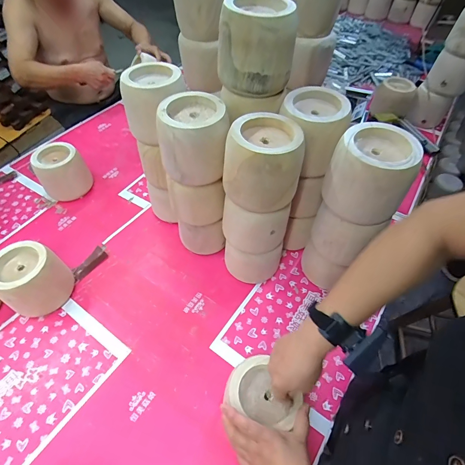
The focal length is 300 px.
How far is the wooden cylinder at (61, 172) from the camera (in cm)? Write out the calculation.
Edges: (44, 144), (78, 198)
True size ≈ 19.0 cm
Size in pixels = √((78 - 44)² + (198 - 144)²) = 64 px
Distance = focal length · true size / size in pixels = 300 · 19.0 / 64 = 89.1 cm
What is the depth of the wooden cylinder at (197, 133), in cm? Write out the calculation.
Edges: (192, 91), (192, 186)
True size ≈ 18.0 cm
Size in pixels = 186 - 91 = 95 px
Distance = focal length · true size / size in pixels = 300 · 18.0 / 95 = 56.8 cm
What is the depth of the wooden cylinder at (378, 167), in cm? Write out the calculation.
Edges: (392, 125), (349, 221)
True size ≈ 18.1 cm
Size in pixels = √((392 - 349)² + (221 - 125)²) = 105 px
Distance = focal length · true size / size in pixels = 300 · 18.1 / 105 = 51.7 cm
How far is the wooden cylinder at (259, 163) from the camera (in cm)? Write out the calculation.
Edges: (263, 112), (263, 213)
True size ≈ 17.9 cm
Size in pixels = 213 - 112 = 101 px
Distance = focal length · true size / size in pixels = 300 · 17.9 / 101 = 53.2 cm
